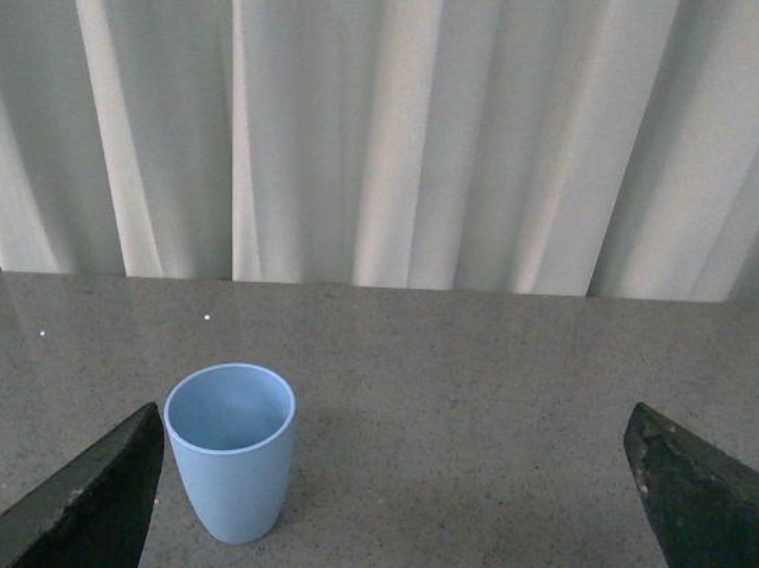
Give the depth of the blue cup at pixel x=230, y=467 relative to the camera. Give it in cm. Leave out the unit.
31.4
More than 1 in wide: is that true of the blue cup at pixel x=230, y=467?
yes
